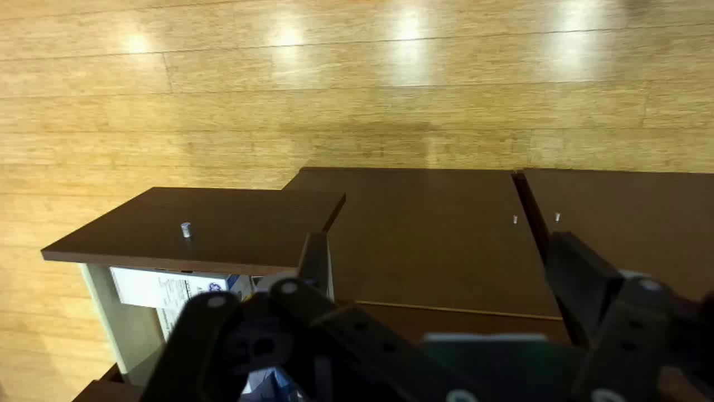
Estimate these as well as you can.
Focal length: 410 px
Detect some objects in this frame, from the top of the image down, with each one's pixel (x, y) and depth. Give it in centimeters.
- dark brown wooden cabinet: [660, 226]; 90.3 cm
- dark brown wooden cabinet: [260, 232]; 53.7 cm
- dark brown wooden cabinet: [453, 239]; 91.9 cm
- white cardboard box: [154, 288]; 57.0 cm

